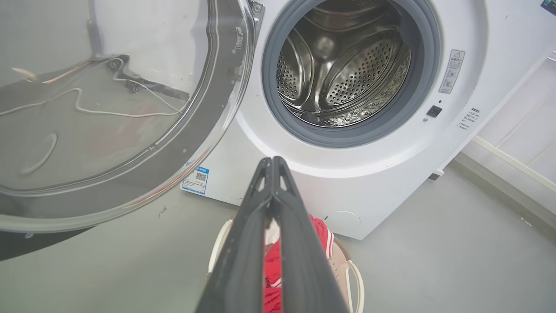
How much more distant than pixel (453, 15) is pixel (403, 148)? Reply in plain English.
Taking pixel (453, 15) as the reference, pixel (403, 148) is farther away by 15.8 cm.
